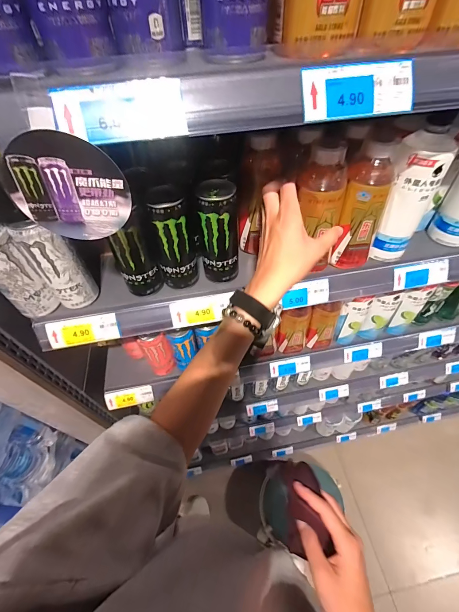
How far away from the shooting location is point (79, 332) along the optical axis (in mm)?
439

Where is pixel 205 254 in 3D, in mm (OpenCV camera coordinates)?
(-36, -77, 428)

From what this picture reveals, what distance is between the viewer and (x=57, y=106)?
221 millimetres

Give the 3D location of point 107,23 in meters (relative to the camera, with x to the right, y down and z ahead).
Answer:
(-0.095, -0.220, 0.222)

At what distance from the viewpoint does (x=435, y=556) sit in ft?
3.890

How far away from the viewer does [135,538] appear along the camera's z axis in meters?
0.249

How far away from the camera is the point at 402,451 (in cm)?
134.6

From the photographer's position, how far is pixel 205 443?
46.90 inches

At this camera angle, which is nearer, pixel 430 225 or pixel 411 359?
pixel 430 225

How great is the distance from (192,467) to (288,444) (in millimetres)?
452

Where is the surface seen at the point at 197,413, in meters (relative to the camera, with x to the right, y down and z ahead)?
(-0.039, 0.131, 0.345)

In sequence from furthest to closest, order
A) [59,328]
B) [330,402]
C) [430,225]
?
1. [330,402]
2. [430,225]
3. [59,328]

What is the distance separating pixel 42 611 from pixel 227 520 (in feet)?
4.494

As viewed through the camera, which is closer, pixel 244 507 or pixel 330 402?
pixel 330 402

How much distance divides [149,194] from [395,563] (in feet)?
5.354

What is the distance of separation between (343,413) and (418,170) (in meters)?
1.045

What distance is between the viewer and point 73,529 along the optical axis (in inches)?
8.35

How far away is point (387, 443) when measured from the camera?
135.5cm

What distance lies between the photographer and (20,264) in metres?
0.371

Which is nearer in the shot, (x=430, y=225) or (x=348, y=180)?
(x=348, y=180)

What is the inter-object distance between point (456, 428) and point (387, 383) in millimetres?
784

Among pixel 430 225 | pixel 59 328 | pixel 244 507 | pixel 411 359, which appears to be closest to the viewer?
pixel 59 328

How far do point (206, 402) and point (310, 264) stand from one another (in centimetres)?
21.2
